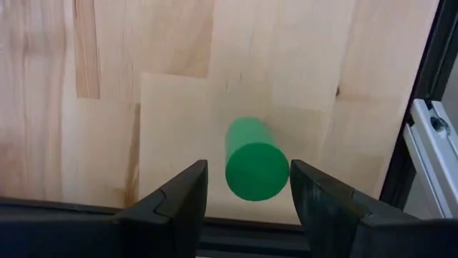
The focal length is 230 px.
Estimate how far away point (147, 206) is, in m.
0.063
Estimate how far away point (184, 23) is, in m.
0.146
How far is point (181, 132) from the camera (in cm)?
16.4
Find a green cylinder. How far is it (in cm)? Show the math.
Pixel: (256, 161)
Endpoints: (225, 159), (286, 159)
Span in the image = 286 - 225 = 61 px
Real span ~ 2.7 cm
Depth = focal length * real span / span in the image = 230 * 2.7 / 61 = 10.2 cm
